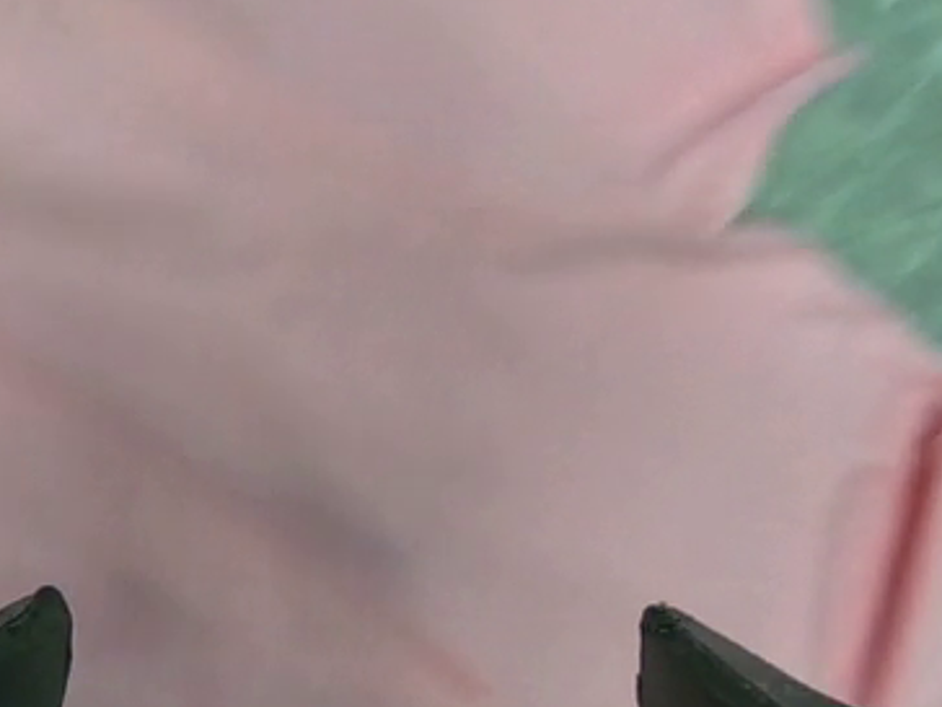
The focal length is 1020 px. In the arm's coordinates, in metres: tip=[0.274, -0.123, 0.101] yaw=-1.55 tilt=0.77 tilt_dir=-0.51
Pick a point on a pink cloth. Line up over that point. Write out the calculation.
Pink cloth: at (223, 257)
Spot straight below the gripper: (186, 495)
Error right in the image ≈ 0.010 m
Error up in the image ≈ 0.053 m
Image right, in the arm's axes = (cos(yaw), sin(yaw)) = (cos(-1.55), sin(-1.55)) = (0.021, -1.000)
Image up, in the arm's axes = (-sin(yaw), cos(yaw)) = (1.000, 0.021)
Move = error right × image right + error up × image up = 0.010 × (0.021, -1.000) + 0.053 × (1.000, 0.021) = (0.053, -0.009) m
New position = tip + move = (0.274, -0.123) + (0.053, -0.009) = (0.327, -0.132) m
Distance to move = √(0.053² + (-0.009)²) = 0.054 m
Lined up before moving (within 0.02 m)? 0.054 ≥ 0.02, so no
